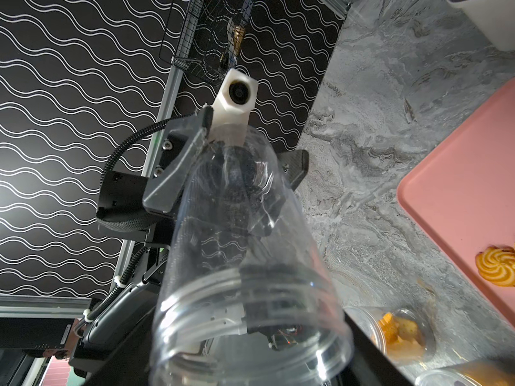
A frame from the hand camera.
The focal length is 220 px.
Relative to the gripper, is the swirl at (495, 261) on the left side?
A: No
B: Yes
A
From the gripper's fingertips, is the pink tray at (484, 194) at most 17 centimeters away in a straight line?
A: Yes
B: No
B
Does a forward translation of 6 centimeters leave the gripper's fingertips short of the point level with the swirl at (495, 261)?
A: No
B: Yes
B
